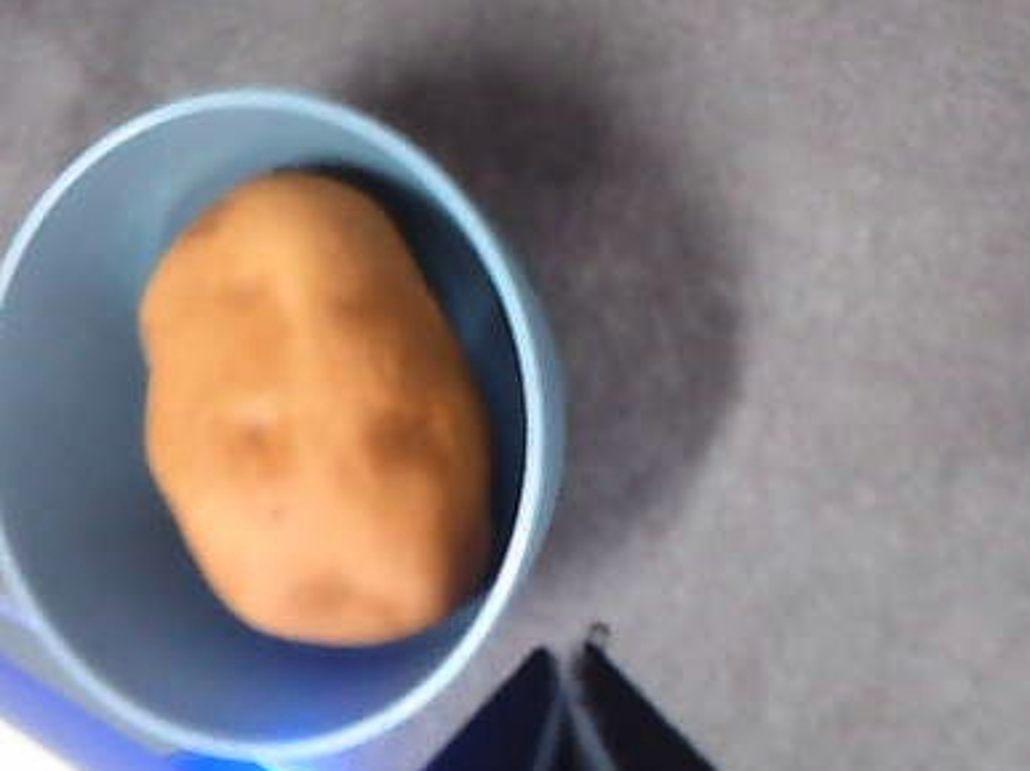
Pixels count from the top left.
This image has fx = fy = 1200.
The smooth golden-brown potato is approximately 2.5 in in width.
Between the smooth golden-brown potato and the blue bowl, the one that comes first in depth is the smooth golden-brown potato.
